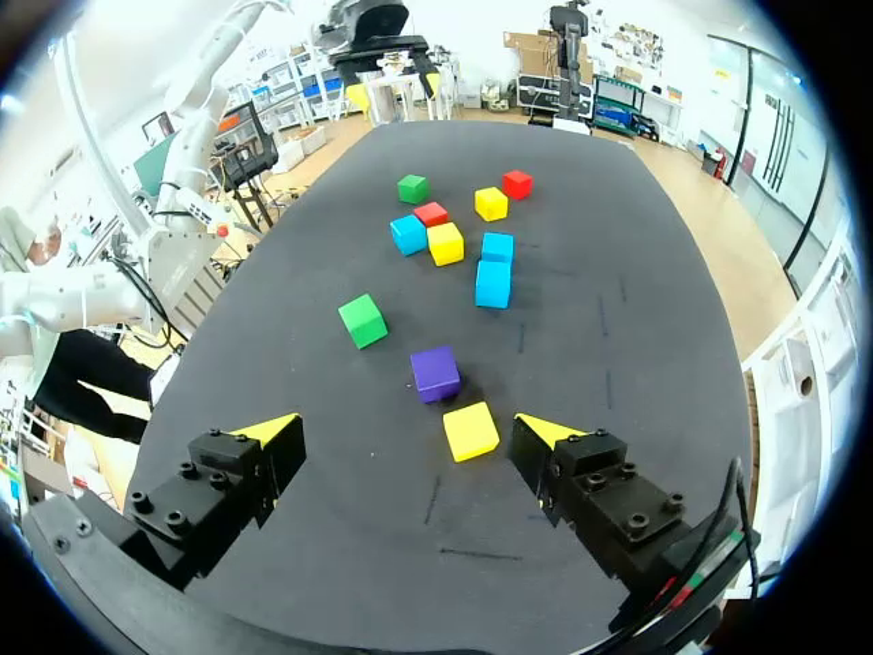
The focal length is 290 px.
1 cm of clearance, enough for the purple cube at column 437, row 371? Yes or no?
No

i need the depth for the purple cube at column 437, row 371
Its depth is about 19.9 cm.

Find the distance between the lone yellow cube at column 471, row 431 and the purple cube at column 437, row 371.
Estimated: 4.9 cm.

